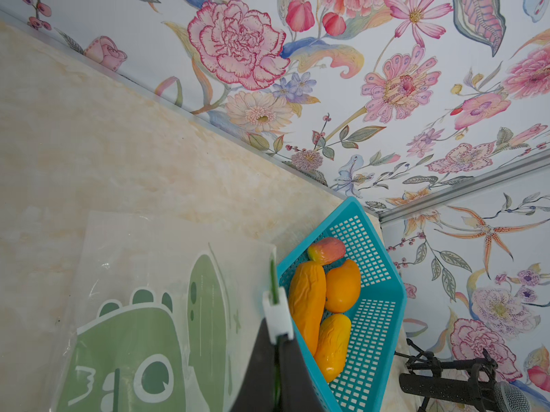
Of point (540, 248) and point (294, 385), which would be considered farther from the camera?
point (540, 248)

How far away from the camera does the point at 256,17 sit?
1.082 ft

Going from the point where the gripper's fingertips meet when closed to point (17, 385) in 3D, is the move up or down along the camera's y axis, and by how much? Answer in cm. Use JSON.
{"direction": "down", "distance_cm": 10.4}

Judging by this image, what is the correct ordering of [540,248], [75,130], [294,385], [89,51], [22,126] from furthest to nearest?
[540,248], [89,51], [75,130], [22,126], [294,385]

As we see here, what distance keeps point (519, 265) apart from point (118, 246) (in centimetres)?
90.3

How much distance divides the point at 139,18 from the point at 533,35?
2.005 feet

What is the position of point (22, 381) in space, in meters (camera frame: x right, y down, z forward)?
(-0.233, 0.152, 0.218)

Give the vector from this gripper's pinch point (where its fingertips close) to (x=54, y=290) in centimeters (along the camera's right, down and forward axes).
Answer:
(-23.7, 3.6, 15.4)

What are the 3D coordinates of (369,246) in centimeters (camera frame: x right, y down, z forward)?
(23.3, 9.2, 56.9)

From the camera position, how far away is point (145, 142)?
14.65 inches

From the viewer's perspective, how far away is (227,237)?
0.410 metres

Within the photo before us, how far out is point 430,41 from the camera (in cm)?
36.4

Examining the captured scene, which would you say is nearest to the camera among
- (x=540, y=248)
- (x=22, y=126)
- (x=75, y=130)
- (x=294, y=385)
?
(x=294, y=385)

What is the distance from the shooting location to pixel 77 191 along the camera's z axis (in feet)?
0.958

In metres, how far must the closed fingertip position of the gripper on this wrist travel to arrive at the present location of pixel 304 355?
0.246

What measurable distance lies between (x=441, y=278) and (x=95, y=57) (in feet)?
3.262

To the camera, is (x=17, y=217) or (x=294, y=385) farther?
(x=17, y=217)

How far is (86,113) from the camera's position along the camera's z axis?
32.9 centimetres

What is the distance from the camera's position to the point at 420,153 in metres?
0.606

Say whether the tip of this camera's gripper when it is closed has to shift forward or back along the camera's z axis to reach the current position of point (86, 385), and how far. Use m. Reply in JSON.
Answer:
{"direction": "forward", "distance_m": 0.146}

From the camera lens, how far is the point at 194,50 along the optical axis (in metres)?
0.368

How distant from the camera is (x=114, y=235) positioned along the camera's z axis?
30.3 cm

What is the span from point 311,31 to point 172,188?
31.6cm

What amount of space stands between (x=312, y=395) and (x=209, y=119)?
511mm

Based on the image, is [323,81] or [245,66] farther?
[323,81]

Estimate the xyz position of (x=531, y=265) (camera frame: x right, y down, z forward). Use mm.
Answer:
(657, 143, 589)

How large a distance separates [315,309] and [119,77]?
19.31 inches
